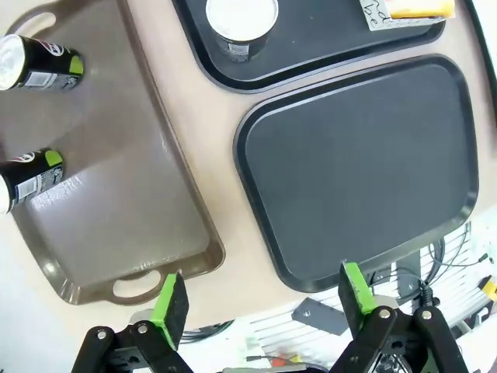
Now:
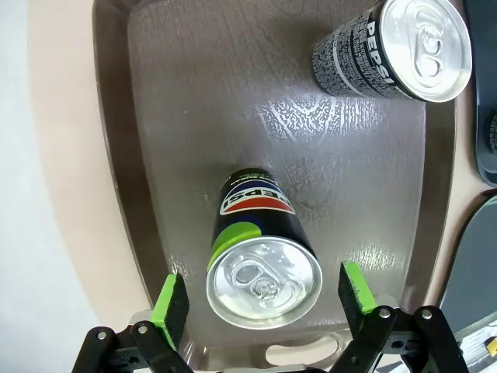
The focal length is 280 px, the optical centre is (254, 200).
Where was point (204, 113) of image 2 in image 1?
[22, 129]
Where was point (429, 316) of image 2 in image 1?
on the gripper
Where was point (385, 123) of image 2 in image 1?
[107, 89]
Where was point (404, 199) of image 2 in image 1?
[147, 135]
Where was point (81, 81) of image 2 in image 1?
out of view
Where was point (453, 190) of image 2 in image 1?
[204, 111]
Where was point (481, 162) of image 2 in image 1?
[227, 74]
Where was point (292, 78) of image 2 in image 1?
[50, 92]
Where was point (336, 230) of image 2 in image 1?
[107, 174]
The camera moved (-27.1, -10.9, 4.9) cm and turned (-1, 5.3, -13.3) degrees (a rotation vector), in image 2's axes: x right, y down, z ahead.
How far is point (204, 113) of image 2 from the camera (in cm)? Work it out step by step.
In image 1: (22, 129)
Lens distortion: too large to triangulate
Depth by eye ~ 20.1 cm
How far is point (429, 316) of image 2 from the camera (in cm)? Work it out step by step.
In image 1: it moves with the camera, so can't triangulate
Depth by eye ~ 8.3 cm
